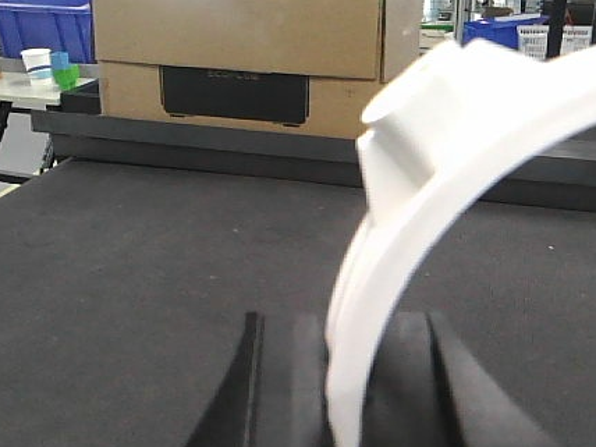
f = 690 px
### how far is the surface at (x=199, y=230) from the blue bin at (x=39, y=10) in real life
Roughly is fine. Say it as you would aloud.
One hundred ten centimetres

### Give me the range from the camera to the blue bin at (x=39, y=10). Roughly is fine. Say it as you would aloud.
One hundred seventy-three centimetres

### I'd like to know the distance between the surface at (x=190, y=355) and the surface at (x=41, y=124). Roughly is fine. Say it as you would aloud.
Sixty-one centimetres

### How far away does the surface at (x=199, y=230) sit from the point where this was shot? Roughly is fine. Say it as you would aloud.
Ninety-one centimetres

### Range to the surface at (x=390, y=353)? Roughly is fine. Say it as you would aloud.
Ten centimetres

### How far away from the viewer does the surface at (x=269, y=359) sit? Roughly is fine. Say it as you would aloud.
Ten centimetres

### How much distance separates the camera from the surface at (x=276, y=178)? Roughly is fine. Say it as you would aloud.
One hundred four centimetres

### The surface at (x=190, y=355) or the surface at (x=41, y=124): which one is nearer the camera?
The surface at (x=190, y=355)

